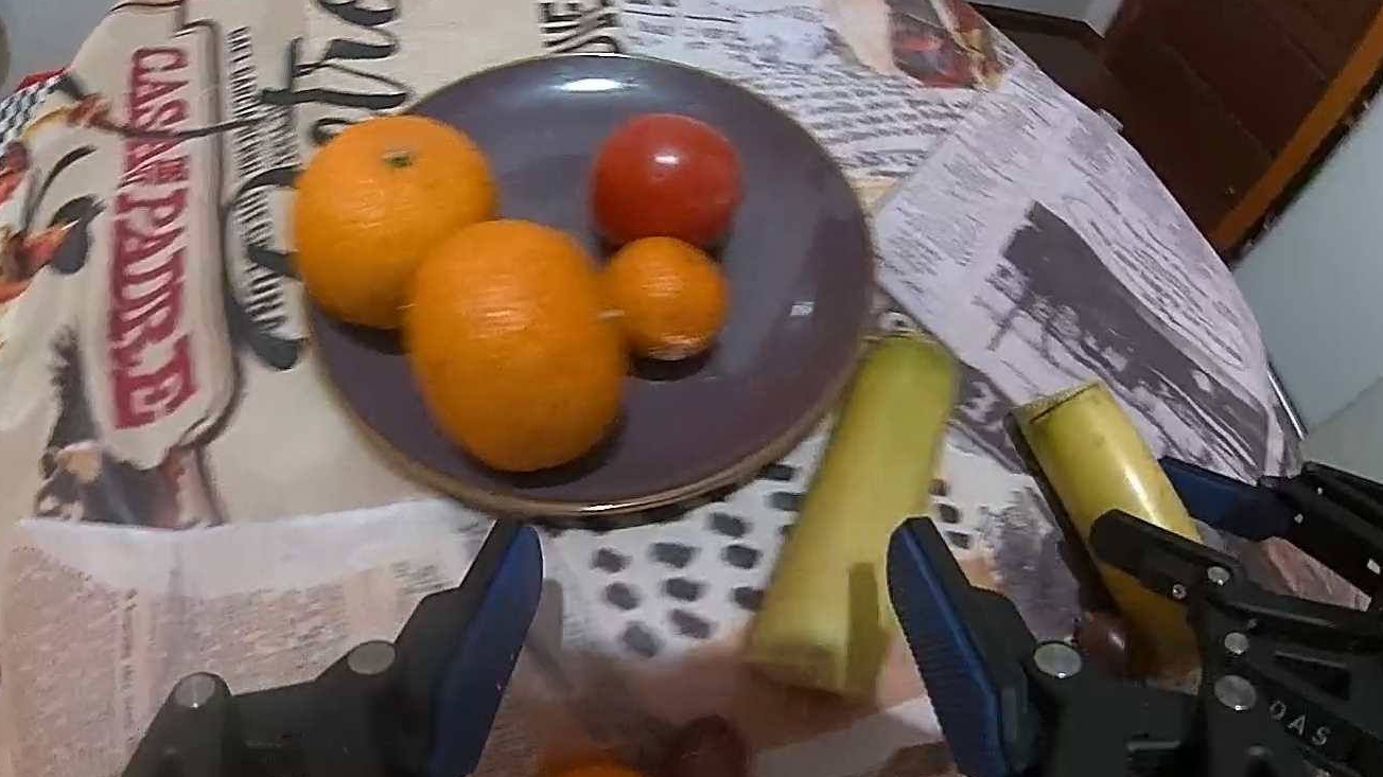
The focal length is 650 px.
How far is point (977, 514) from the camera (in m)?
0.195
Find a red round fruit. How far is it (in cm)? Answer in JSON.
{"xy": [665, 174], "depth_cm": 19.1}
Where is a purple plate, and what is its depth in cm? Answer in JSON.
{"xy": [706, 422], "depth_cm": 18.7}
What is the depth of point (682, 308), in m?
0.183
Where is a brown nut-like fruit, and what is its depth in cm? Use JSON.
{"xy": [706, 762], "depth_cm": 13.0}
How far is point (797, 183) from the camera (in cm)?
23.9
